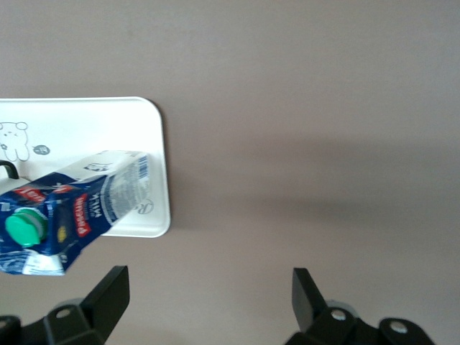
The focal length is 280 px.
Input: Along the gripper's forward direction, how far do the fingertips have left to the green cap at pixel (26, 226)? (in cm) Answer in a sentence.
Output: The along-axis distance from the fingertips to the green cap at pixel (26, 226) works out to 7.0 cm.
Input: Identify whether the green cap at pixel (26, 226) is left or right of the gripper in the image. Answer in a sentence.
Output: In the photo, the green cap at pixel (26, 226) is found to the left of the gripper.
